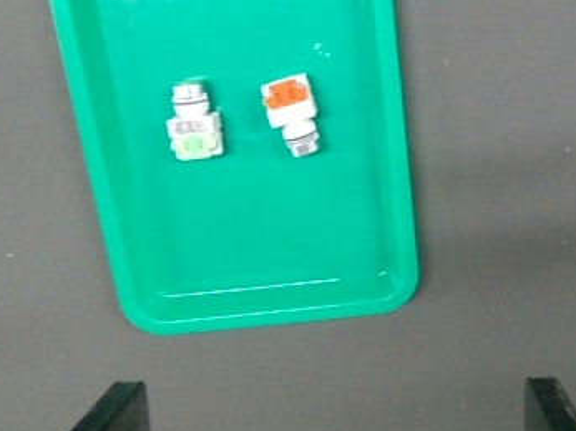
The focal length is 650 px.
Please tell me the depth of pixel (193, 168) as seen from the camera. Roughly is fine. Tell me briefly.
Measured from the camera, pixel (193, 168) is 57 centimetres away.
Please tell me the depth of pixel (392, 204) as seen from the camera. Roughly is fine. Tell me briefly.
Measured from the camera, pixel (392, 204) is 54 centimetres away.
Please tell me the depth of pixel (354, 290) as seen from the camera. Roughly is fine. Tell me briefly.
Measured from the camera, pixel (354, 290) is 58 centimetres away.
